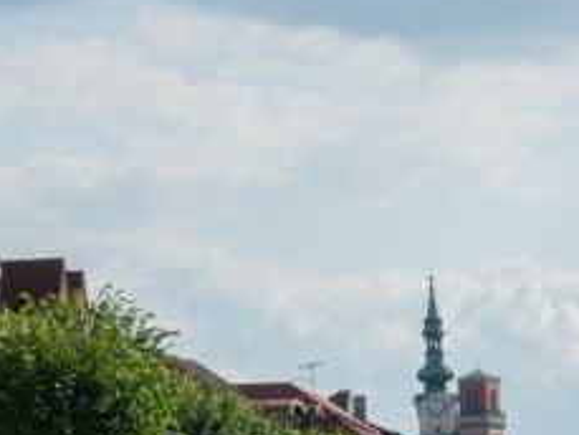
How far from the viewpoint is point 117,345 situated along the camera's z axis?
62.0 m

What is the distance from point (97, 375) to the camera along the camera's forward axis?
2397 inches

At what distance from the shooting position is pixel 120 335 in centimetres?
6252

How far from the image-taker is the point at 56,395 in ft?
200
